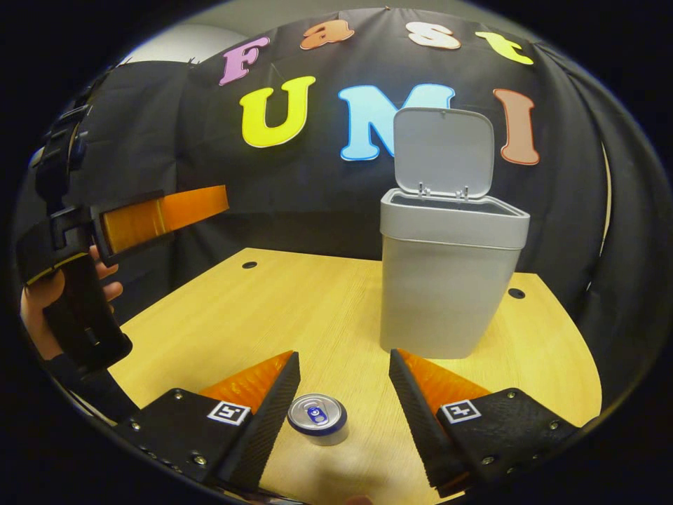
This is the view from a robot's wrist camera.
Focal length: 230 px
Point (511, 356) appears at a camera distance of 10.4 inches.
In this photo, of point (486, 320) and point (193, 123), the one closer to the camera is point (486, 320).
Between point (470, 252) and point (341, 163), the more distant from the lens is point (341, 163).
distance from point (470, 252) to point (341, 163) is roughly 20.7 inches
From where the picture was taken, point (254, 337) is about 14.6 inches away.
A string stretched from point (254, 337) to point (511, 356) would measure 18.9 inches.
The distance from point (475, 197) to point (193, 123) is 41.4 inches.
